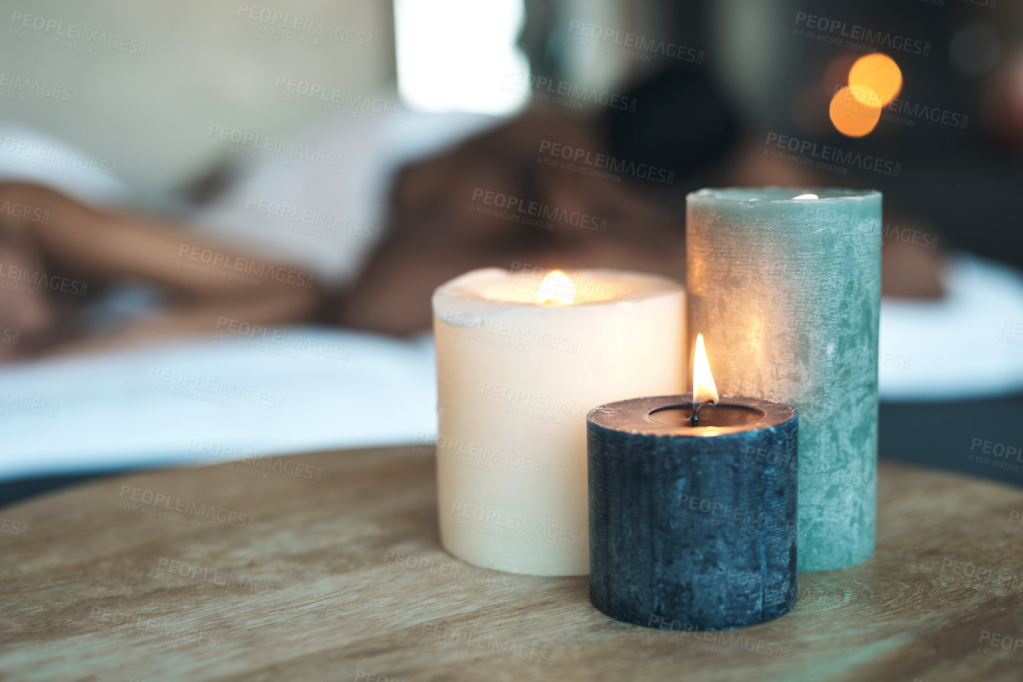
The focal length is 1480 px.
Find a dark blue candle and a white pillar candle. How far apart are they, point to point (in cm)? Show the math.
Dark blue candle: at (692, 510), depth: about 47.0 cm
White pillar candle: at (537, 403), depth: about 53.1 cm
Offset in the image plane: about 5.8 cm
Depth offset = 53.1 - 47.0 = 6.1 cm
Distance = sqrt(offset in the image plane^2 + depth offset^2) = sqrt(5.8^2 + 6.1^2) = 8.4 cm
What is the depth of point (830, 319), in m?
0.52
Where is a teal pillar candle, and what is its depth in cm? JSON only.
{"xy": [800, 338], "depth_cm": 52.0}
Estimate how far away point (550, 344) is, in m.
0.53
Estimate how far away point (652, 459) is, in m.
0.47
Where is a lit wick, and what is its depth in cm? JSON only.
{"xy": [702, 381], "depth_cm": 49.5}
